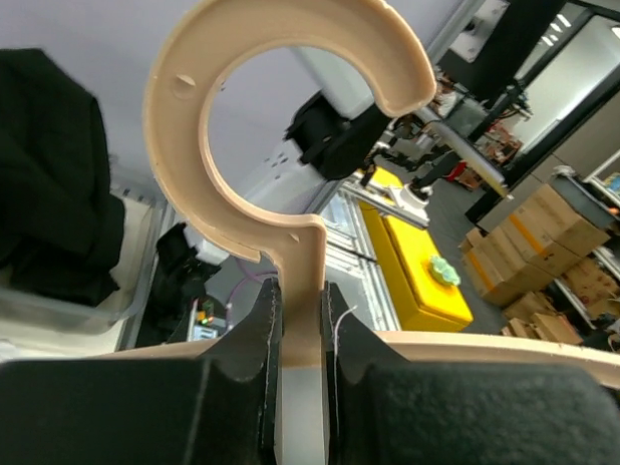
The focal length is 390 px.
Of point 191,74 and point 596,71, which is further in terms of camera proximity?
point 596,71

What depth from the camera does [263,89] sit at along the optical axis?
2.364 ft

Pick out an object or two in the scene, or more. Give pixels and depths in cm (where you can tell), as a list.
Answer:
- tan hanger [191,124]
- black shirt [39,214]: 44.9 cm

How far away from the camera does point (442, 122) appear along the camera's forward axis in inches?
36.42

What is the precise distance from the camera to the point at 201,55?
0.093 meters

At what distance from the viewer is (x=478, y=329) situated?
10.796 feet

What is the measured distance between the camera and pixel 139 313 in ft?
1.924

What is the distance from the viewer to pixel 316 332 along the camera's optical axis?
129 mm

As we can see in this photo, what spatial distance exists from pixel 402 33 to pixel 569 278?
4398mm

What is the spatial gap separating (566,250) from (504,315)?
850 mm

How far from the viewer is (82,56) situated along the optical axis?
2.148ft

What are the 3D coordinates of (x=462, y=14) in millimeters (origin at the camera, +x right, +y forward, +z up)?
(265, 675, 378)

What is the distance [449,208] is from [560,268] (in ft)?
6.464

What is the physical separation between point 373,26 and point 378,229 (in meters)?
2.647

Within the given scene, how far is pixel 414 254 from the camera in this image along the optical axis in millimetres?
2489

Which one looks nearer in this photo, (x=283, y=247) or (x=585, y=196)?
(x=283, y=247)

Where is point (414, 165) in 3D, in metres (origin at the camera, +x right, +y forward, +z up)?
(0.374, 1.394, 0.237)

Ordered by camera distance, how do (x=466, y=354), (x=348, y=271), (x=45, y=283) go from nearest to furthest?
1. (x=466, y=354)
2. (x=45, y=283)
3. (x=348, y=271)
